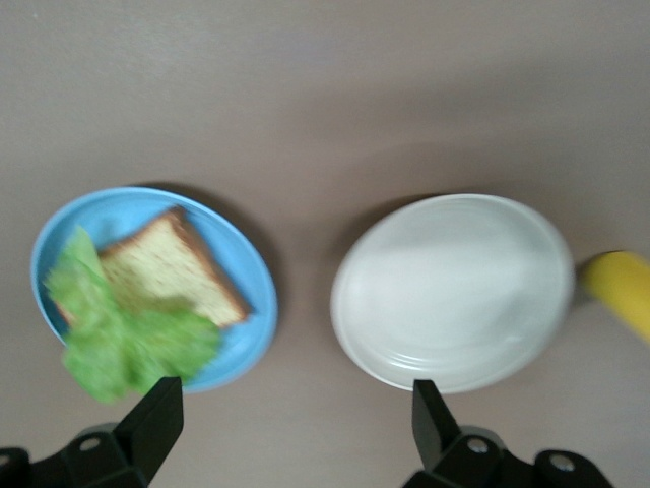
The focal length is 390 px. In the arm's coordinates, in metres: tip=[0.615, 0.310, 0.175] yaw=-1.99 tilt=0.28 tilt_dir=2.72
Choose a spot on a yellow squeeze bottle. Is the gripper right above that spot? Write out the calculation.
Yellow squeeze bottle: at (614, 277)
Going straight down, the gripper lands at: (312, 235)
Offset right in the image ≈ 0.252 m
Offset up in the image ≈ -0.033 m
Image right, in the arm's axes = (cos(yaw), sin(yaw)) = (cos(-1.99), sin(-1.99)) = (-0.407, -0.913)
Image up, in the arm's axes = (-sin(yaw), cos(yaw)) = (0.913, -0.407)
Move = offset right × image right + offset up × image up = 0.252 × (-0.407, -0.913) + (-0.033) × (0.913, -0.407) = (-0.133, -0.217) m
Target = tip + move = (0.615, 0.310) + (-0.133, -0.217) = (0.482, 0.093) m
Distance to move = √((-0.133)² + (-0.217)²) = 0.255 m
Lined up (within 0.02 m)? 0.255 ≥ 0.02, so no
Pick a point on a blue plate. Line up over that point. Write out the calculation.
Blue plate: at (112, 214)
Going straight down, the gripper lands at: (312, 235)
Offset right in the image ≈ -0.156 m
Offset up in the image ≈ 0.025 m
Image right, in the arm's axes = (cos(yaw), sin(yaw)) = (cos(-1.99), sin(-1.99)) = (-0.407, -0.913)
Image up, in the arm's axes = (-sin(yaw), cos(yaw)) = (0.913, -0.407)
Move = offset right × image right + offset up × image up = -0.156 × (-0.407, -0.913) + 0.025 × (0.913, -0.407) = (0.086, 0.132) m
Target = tip + move = (0.615, 0.310) + (0.086, 0.132) = (0.701, 0.442) m
Distance to move = √(0.086² + 0.132²) = 0.158 m
Lined up before the move (within 0.02 m)? 0.158 ≥ 0.02, so no
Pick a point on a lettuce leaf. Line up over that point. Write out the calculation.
Lettuce leaf: at (120, 351)
Going straight down, the gripper lands at: (312, 235)
Offset right in the image ≈ -0.163 m
Offset up in the image ≈ -0.089 m
Image right, in the arm's axes = (cos(yaw), sin(yaw)) = (cos(-1.99), sin(-1.99)) = (-0.407, -0.913)
Image up, in the arm's axes = (-sin(yaw), cos(yaw)) = (0.913, -0.407)
Move = offset right × image right + offset up × image up = -0.163 × (-0.407, -0.913) + (-0.089) × (0.913, -0.407) = (-0.015, 0.185) m
Target = tip + move = (0.615, 0.310) + (-0.015, 0.185) = (0.600, 0.495) m
Distance to move = √((-0.015)² + 0.185²) = 0.186 m
Lined up before the move (within 0.02 m)? 0.186 ≥ 0.02, so no
